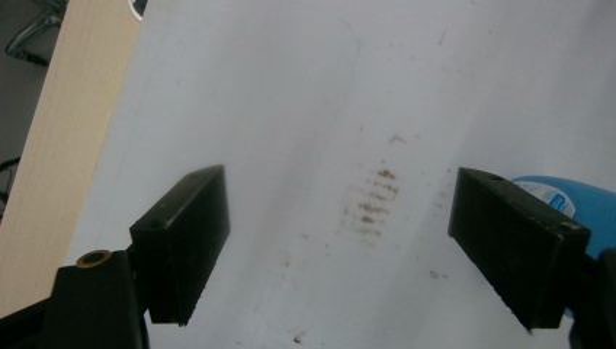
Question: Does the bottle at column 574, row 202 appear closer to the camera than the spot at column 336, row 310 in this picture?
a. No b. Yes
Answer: b.

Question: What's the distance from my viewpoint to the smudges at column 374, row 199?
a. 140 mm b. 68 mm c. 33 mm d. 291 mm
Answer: d.

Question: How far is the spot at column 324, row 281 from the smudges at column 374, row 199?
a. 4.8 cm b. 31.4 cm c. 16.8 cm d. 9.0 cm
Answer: d.

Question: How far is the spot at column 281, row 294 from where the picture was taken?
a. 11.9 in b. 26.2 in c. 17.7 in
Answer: a.

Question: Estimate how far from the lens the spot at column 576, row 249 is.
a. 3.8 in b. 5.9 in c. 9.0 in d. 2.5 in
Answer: d.

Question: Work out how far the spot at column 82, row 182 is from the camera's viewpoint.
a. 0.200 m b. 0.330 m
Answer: b.

